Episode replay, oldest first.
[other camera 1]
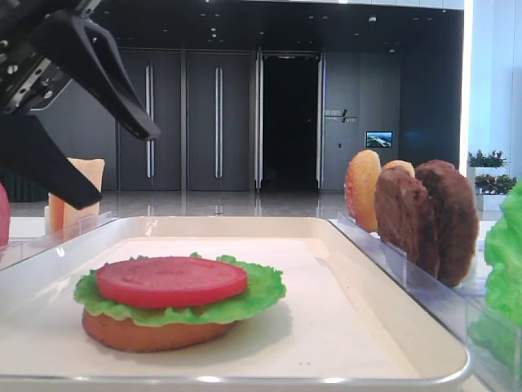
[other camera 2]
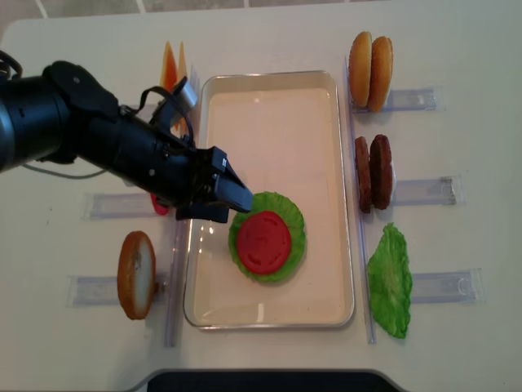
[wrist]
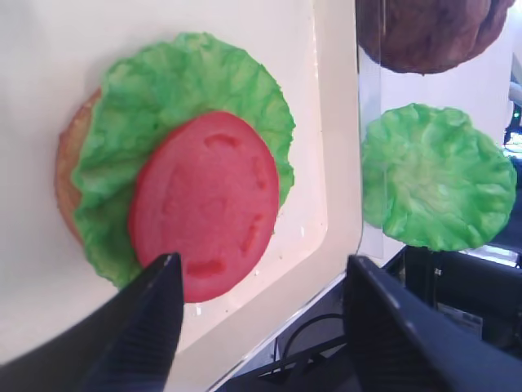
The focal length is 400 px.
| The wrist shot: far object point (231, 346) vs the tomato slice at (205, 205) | Point (231, 346) |
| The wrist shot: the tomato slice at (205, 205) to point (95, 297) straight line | 64 mm |
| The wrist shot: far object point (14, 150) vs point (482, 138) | Point (482, 138) |
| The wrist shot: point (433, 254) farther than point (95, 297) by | 279 mm |
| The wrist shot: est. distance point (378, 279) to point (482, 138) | 209 mm |
